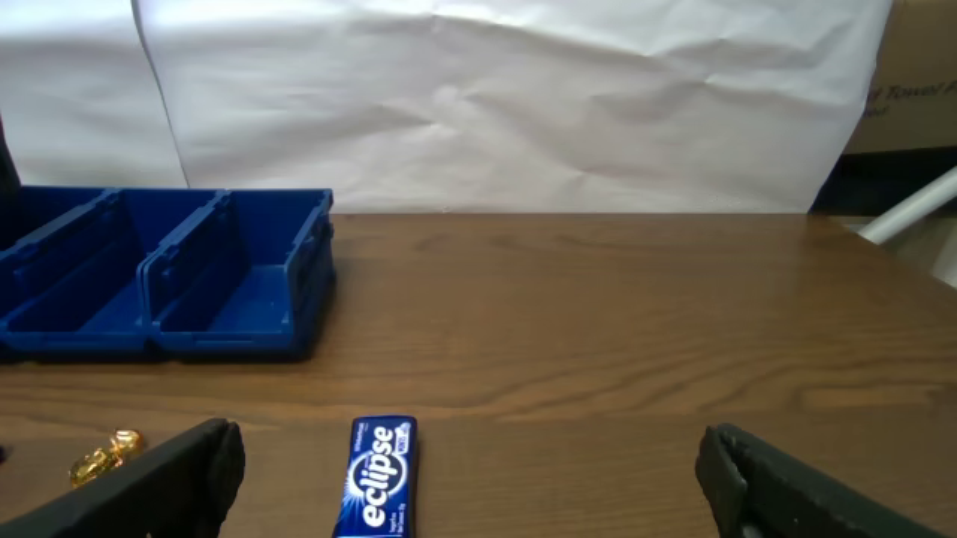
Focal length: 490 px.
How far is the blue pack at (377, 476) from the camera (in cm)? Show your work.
Actual size ~ 3.5 cm
Edges: (348, 475), (413, 479)
Apparent size = sqrt((413 - 348)**2 + (479 - 475)**2) = 65 px
Distance = focal length * actual size / apparent size = 490 * 3.5 / 65 = 26.4 cm
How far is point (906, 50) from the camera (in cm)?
60.2
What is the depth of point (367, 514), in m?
0.240
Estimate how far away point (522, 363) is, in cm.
37.5
